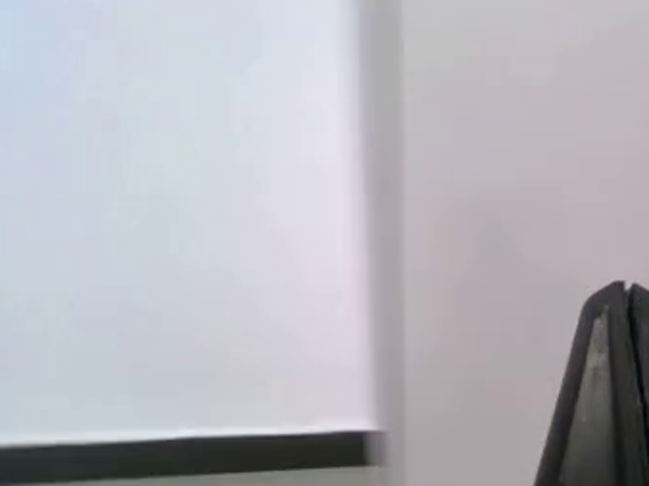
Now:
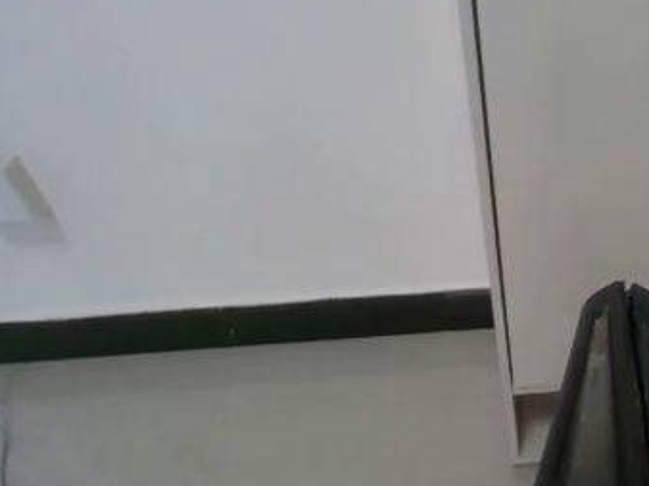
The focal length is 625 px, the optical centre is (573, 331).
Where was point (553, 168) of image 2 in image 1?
out of view
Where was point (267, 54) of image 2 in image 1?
[41, 317]
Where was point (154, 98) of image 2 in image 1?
out of view
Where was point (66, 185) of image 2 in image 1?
out of view
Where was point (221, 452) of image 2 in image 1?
out of view
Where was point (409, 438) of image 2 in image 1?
out of view
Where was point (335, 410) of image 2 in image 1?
out of view
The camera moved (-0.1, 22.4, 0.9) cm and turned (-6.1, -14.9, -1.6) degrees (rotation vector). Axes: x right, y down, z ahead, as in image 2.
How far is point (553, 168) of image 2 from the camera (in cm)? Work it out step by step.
Match in image 1: out of view, so can't triangulate
Depth: about 54.1 cm
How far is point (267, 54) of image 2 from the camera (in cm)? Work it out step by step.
Match in image 1: (41, 317)
Lens distortion: too large to triangulate
Depth: about 71.9 cm
